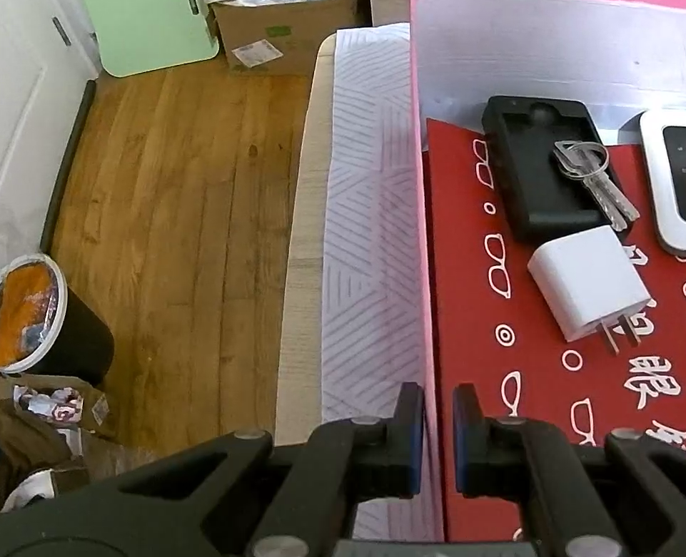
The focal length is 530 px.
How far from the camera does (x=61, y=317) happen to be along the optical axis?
85.2cm

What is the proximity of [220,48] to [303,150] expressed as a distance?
4.244 ft

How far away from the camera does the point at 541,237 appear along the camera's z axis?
0.795ft

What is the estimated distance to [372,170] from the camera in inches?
11.72

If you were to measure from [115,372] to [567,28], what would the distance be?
1.067m

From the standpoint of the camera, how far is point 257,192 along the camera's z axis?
118.9 centimetres

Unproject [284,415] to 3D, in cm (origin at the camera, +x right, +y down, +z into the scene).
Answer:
(-2.9, 6.5, 24.9)

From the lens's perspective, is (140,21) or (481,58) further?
(140,21)

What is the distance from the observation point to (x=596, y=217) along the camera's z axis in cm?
24.0

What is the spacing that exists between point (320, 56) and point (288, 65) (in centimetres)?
103.4

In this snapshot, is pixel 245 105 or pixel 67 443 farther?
pixel 245 105

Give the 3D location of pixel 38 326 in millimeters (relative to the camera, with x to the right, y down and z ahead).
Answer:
(-552, 87, 847)

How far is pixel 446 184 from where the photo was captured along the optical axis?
257 mm

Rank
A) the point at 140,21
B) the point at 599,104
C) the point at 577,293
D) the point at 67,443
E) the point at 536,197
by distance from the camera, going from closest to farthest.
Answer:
the point at 577,293, the point at 536,197, the point at 599,104, the point at 67,443, the point at 140,21

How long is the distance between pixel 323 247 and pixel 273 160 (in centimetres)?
98.6

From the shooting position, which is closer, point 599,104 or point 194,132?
point 599,104

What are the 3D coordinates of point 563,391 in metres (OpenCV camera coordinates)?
(0.092, 0.049, 0.210)

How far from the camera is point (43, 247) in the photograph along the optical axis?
118.8cm

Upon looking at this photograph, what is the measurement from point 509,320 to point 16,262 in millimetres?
911

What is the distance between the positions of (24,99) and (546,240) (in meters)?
1.328

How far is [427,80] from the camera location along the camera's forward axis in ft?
0.882

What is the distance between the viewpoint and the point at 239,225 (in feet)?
3.801

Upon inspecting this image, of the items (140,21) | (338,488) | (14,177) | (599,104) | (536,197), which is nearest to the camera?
(338,488)
